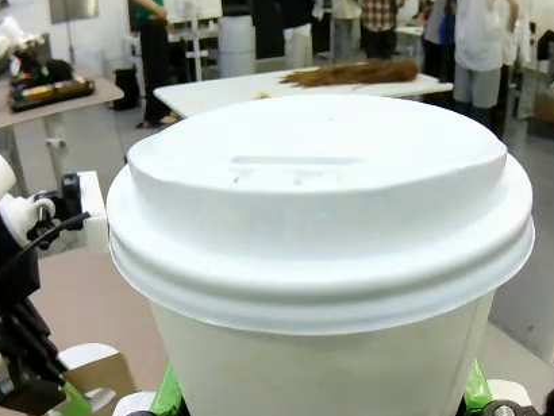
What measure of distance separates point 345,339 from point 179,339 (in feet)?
0.100

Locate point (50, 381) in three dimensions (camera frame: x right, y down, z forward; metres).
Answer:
(-0.145, 0.110, 0.279)

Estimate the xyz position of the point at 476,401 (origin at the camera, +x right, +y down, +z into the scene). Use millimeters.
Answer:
(46, 45, 102)

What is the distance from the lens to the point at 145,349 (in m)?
0.663

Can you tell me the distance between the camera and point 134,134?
4188mm

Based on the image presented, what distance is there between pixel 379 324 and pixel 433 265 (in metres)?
0.011

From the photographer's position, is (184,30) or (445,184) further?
(184,30)

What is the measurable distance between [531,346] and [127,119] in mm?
4000

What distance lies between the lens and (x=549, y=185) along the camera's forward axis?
317.2 cm

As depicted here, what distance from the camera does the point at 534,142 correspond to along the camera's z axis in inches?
157.26

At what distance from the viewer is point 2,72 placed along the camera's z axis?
1911 mm

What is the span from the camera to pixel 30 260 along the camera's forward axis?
0.916ft

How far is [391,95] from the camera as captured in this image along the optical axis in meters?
1.804

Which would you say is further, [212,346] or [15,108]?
[15,108]

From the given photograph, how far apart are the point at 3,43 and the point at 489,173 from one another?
89.71 inches

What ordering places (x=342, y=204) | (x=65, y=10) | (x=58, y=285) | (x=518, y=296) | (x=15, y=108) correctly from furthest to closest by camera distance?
1. (x=65, y=10)
2. (x=518, y=296)
3. (x=15, y=108)
4. (x=58, y=285)
5. (x=342, y=204)

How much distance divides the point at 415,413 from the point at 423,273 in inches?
1.42

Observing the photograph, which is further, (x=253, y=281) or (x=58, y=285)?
(x=58, y=285)

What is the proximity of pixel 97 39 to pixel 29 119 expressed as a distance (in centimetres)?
469.7

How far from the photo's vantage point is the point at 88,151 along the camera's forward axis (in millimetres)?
3848

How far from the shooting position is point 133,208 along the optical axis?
0.084m

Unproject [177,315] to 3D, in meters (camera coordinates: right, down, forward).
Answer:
(-0.016, 0.017, 0.078)

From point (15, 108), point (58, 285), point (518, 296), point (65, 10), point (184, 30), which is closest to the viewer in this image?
point (58, 285)
